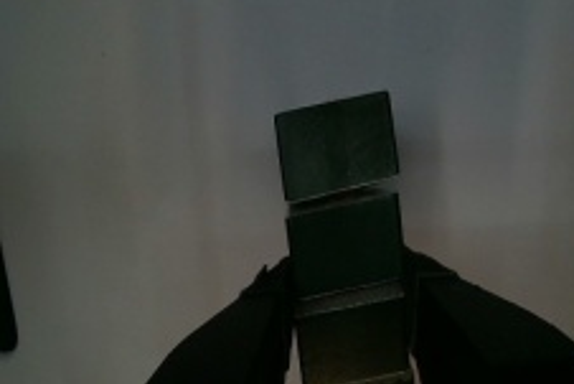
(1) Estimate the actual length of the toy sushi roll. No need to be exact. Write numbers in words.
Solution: three centimetres
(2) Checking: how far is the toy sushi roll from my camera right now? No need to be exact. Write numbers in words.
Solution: twelve centimetres
